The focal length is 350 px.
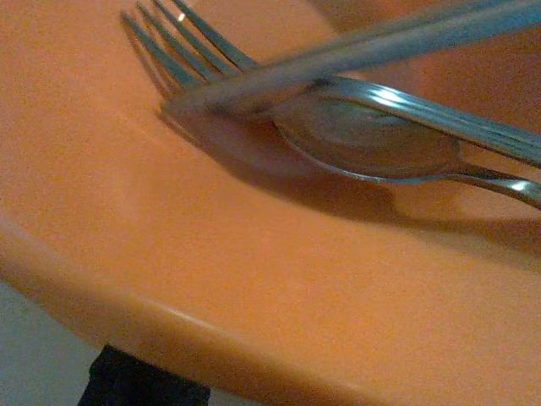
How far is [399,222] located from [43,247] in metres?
0.081

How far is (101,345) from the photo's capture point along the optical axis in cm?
6.8

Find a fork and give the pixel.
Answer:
(182, 47)

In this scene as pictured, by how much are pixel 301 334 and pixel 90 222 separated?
0.050 metres

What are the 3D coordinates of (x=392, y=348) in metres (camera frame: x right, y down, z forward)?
(0.022, 0.026, 0.061)

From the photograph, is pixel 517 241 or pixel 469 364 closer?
pixel 469 364

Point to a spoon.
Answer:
(372, 144)

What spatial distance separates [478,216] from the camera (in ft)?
0.294

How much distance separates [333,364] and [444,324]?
2.6 cm

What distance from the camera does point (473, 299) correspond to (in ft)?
0.237

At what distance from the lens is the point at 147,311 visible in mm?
60

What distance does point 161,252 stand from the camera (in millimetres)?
72

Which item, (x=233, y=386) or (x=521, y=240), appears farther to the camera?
(x=521, y=240)

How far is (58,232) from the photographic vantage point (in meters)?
0.068

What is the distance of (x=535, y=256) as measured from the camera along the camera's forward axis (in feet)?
0.257

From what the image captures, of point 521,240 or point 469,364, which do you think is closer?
point 469,364

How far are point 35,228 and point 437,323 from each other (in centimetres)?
8.1

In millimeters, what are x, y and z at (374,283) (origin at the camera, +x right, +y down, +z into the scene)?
(23, 17, 75)

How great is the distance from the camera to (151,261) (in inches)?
2.74
